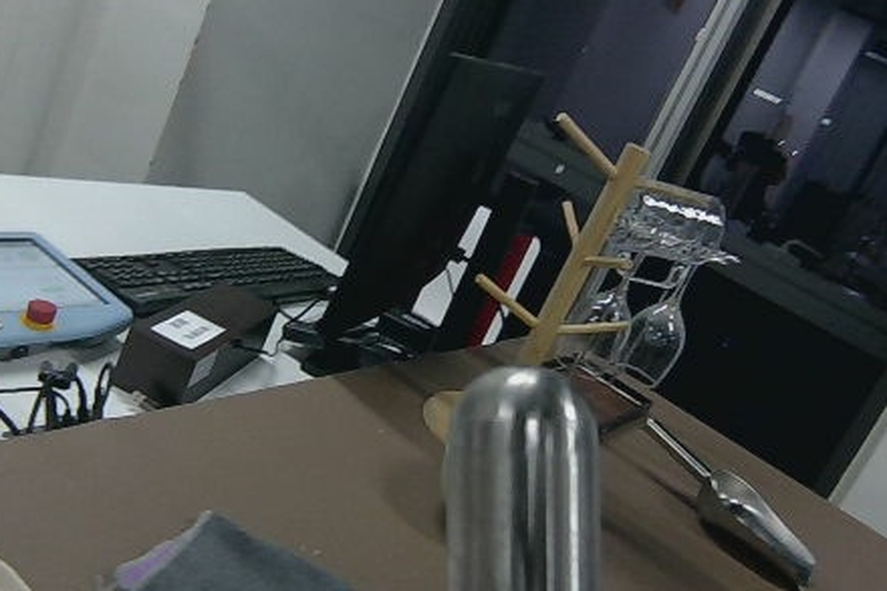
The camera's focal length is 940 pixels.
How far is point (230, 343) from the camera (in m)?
0.973
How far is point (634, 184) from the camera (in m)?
0.875
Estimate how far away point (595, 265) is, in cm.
89.2
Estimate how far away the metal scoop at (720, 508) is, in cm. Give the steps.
Actual span ~ 6.1 cm
Opposite edges: (709, 525), (740, 480)
Span in the image = sqrt((740 - 709)**2 + (525 - 480)**2) = 55 px
Distance from the camera = focal length * actual span / span in the image = 940 * 6.1 / 55 = 104.3 cm
